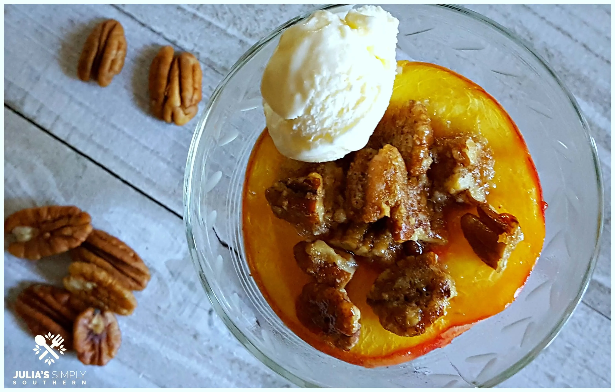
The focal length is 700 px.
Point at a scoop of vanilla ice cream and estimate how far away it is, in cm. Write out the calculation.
Pixel: (329, 83)
Endpoints: (285, 155), (376, 7)
Size in the image = √((376 − 285)² + (155 − 7)²) = 174 px
True size ≈ 4.2 cm
Distance = focal length × true size ÷ size in the image = 700 × 4.2 ÷ 174 = 16.9 cm
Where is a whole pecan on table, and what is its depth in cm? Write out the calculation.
Pixel: (46, 230)
Endpoints: (5, 235), (90, 223)
Size in the image = √((90 − 5)² + (235 − 223)²) = 86 px
True size ≈ 2.8 cm
Distance = focal length × true size ÷ size in the image = 700 × 2.8 ÷ 86 = 22.8 cm
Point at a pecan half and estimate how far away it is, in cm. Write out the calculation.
Pixel: (411, 295)
Endpoints: (380, 322), (442, 268)
Size in the image = √((442 − 380)² + (322 − 268)²) = 82 px
True size ≈ 2.1 cm
Distance = focal length × true size ÷ size in the image = 700 × 2.1 ÷ 82 = 17.9 cm
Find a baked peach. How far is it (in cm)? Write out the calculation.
Pixel: (454, 255)
Endpoints: (272, 307), (528, 155)
Size in the image = √((528 − 272)² + (307 − 155)²) = 298 px
True size ≈ 8.1 cm
Distance = focal length × true size ÷ size in the image = 700 × 8.1 ÷ 298 = 19.0 cm
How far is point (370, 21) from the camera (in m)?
0.167
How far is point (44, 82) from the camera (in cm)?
23.4
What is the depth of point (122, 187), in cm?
23.3
